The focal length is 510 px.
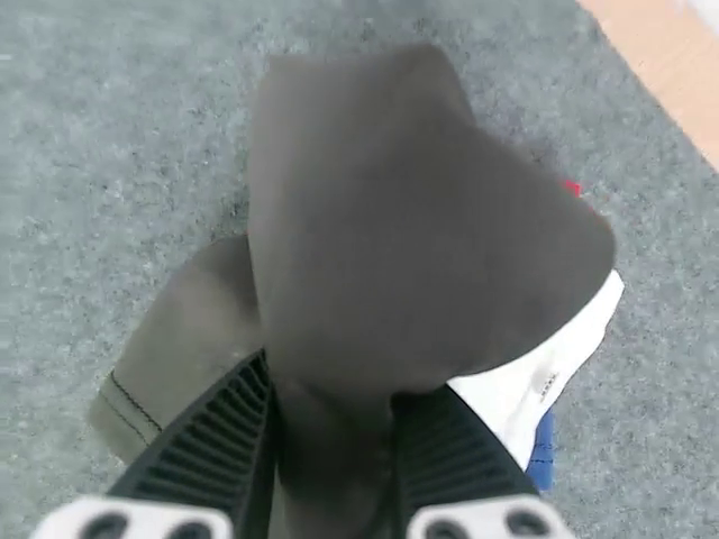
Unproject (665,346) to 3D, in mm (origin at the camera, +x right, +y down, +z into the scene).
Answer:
(156, 40, 269)

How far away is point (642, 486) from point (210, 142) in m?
0.287

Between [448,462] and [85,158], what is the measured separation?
0.253m

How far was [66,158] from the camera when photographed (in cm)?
26.3

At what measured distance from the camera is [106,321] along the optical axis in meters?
0.255

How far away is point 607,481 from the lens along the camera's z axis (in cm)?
26.0

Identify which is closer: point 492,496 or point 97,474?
point 492,496

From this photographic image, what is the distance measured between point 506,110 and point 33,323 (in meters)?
0.268

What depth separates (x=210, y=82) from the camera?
27.1cm

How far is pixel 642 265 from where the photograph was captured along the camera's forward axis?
0.888 ft

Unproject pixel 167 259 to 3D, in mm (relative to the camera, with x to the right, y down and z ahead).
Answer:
(-104, -5, 260)

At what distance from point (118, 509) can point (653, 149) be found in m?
0.296

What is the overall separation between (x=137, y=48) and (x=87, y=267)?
0.391 ft

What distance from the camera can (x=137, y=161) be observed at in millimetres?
264

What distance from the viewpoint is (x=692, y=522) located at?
26.0 cm

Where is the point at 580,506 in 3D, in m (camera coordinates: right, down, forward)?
(0.107, 0.120, 0.258)

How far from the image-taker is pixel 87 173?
0.861 feet

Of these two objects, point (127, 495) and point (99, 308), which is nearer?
point (127, 495)

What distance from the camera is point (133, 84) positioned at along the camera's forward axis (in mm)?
268

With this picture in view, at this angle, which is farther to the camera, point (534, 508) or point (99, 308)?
point (99, 308)

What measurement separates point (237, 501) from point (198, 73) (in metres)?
0.247
